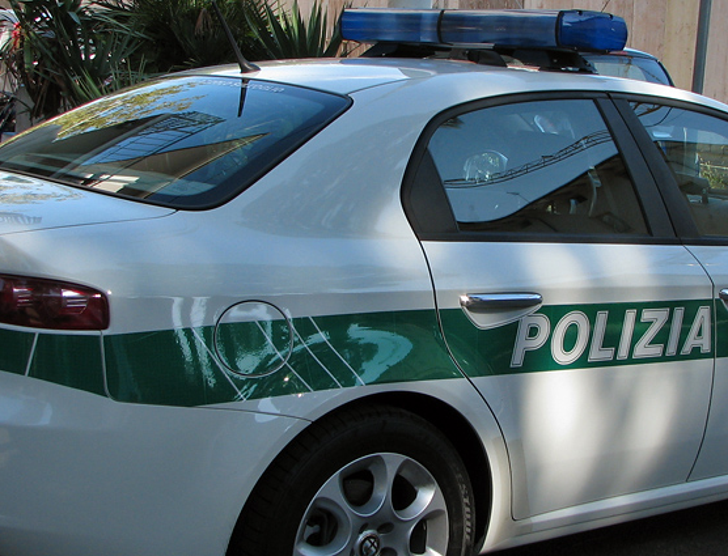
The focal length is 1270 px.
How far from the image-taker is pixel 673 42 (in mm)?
16636

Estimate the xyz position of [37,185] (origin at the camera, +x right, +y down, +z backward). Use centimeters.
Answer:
(-88, -25, -347)

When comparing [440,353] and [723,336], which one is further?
[723,336]

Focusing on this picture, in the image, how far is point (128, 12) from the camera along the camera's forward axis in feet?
28.0

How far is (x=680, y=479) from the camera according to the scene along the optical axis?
394 cm

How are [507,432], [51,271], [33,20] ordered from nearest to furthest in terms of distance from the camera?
[51,271] → [507,432] → [33,20]

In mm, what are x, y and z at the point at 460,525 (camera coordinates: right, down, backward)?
(259, 664, -3406)

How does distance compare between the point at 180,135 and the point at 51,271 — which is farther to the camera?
the point at 180,135

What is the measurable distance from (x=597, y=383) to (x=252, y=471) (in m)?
1.13

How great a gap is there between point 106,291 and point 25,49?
6110mm

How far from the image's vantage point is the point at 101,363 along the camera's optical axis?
288cm

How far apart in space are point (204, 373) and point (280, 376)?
19cm

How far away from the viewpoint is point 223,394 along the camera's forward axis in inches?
116

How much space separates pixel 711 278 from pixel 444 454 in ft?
3.70

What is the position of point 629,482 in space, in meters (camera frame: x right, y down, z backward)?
(0.80, 0.62, -3.80)

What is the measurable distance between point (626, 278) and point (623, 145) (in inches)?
19.7

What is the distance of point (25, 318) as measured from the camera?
9.53ft

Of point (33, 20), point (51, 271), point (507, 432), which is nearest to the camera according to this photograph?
point (51, 271)

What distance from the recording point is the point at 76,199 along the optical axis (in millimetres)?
3287

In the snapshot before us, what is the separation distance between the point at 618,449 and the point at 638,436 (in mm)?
83

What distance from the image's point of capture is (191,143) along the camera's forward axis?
11.7ft

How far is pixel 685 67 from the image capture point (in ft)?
54.1

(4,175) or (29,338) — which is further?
(4,175)
